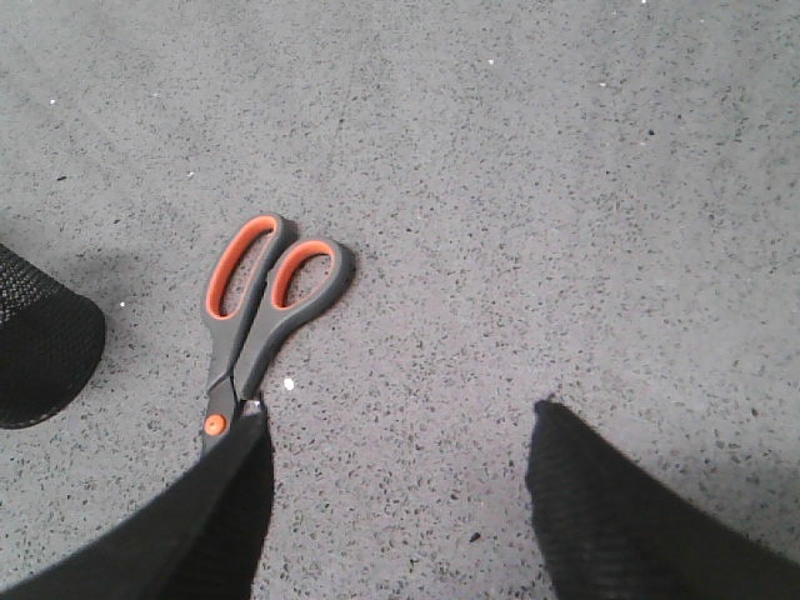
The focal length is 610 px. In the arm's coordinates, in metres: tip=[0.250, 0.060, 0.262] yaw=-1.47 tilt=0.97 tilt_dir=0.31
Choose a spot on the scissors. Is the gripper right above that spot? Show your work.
Scissors: pixel (250, 314)
Going straight down, the gripper lands at: (523, 569)
Offset right in the picture ≈ -0.121 m
Offset up in the picture ≈ 0.126 m
Picture right, in the arm's axes = (cos(yaw), sin(yaw)) = (cos(-1.47), sin(-1.47)) = (0.101, -0.995)
Picture up, in the arm's axes = (-sin(yaw), cos(yaw)) = (0.995, 0.101)
Move = offset right × picture right + offset up × picture up = -0.121 × (0.101, -0.995) + 0.126 × (0.995, 0.101) = (0.113, 0.133) m
Target = tip + move = (0.250, 0.060) + (0.113, 0.133) = (0.363, 0.193) m
Distance to move = √(0.113² + 0.133²) = 0.175 m
Lined up (within 0.02 m)? 0.175 ≥ 0.02, so no
